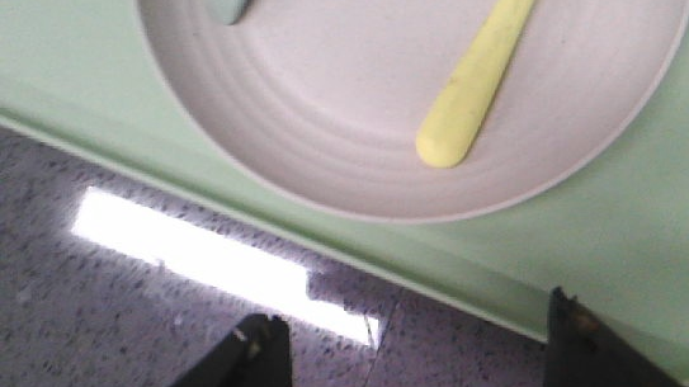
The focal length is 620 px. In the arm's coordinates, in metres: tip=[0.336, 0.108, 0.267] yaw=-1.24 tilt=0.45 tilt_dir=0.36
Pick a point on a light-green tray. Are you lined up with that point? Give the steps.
Light-green tray: at (664, 234)
Going straight down, the gripper lands at: (421, 290)
Gap right in the image ≈ 0.105 m
Gap up in the image ≈ 0.022 m
Image right, in the arm's axes = (cos(yaw), sin(yaw)) = (cos(-1.24), sin(-1.24)) = (0.325, -0.946)
Image up, in the arm's axes = (-sin(yaw), cos(yaw)) = (0.946, 0.325)
Move = gap right × image right + gap up × image up = 0.105 × (0.325, -0.946) + 0.022 × (0.946, 0.325) = (0.055, -0.092) m
Target = tip + move = (0.336, 0.108) + (0.055, -0.092) = (0.391, 0.016) m
Distance to move = √(0.055² + (-0.092)²) = 0.107 m
Lined up (within 0.02 m)? 0.107 ≥ 0.02, so no
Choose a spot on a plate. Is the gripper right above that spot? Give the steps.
Plate: at (314, 91)
Going straight down, the gripper lands at: (421, 290)
Gap right in the image ≈ -0.044 m
Gap up in the image ≈ 0.086 m
Image right, in the arm's axes = (cos(yaw), sin(yaw)) = (cos(-1.24), sin(-1.24)) = (0.325, -0.946)
Image up, in the arm's axes = (-sin(yaw), cos(yaw)) = (0.946, 0.325)
Move = gap right × image right + gap up × image up = -0.044 × (0.325, -0.946) + 0.086 × (0.946, 0.325) = (0.067, 0.070) m
Target = tip + move = (0.336, 0.108) + (0.067, 0.070) = (0.403, 0.178) m
Distance to move = √(0.067² + 0.070²) = 0.097 m
Lined up (within 0.02 m)? 0.097 ≥ 0.02, so no
